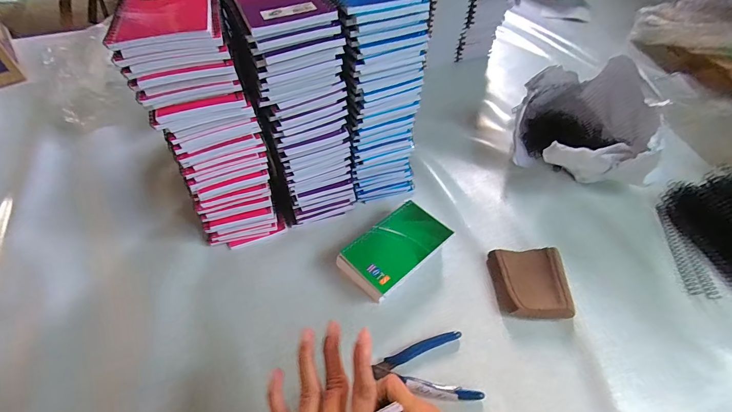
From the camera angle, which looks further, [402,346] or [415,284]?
[415,284]

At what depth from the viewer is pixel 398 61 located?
0.39m

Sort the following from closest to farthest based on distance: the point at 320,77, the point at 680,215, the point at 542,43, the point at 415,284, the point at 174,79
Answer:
the point at 174,79, the point at 320,77, the point at 415,284, the point at 680,215, the point at 542,43

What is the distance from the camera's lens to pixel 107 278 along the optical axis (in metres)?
0.45

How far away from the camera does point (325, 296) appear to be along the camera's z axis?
0.44m

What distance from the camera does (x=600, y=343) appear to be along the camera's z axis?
396 millimetres

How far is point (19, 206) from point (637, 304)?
0.87 meters

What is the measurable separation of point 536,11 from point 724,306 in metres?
0.91

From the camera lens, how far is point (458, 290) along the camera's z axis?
17.24 inches

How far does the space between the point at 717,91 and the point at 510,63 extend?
425 millimetres

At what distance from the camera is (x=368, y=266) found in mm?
421

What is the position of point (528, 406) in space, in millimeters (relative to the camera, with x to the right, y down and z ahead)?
(168, 207, 356)

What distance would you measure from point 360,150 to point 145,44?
0.850ft

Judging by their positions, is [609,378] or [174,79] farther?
[609,378]

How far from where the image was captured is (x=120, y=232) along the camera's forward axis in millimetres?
499

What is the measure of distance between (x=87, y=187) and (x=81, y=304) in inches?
8.82

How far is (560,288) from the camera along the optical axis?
1.392 feet

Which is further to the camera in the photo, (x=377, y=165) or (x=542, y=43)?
(x=542, y=43)

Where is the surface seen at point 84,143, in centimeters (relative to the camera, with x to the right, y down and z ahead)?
(-50.6, -11.2, 62.2)

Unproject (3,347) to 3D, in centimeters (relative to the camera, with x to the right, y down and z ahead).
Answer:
(-40.4, 15.7, 38.5)

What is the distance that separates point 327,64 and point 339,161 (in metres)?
0.14

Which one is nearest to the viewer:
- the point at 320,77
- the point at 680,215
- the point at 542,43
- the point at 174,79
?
the point at 174,79

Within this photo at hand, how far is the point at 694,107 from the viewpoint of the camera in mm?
716
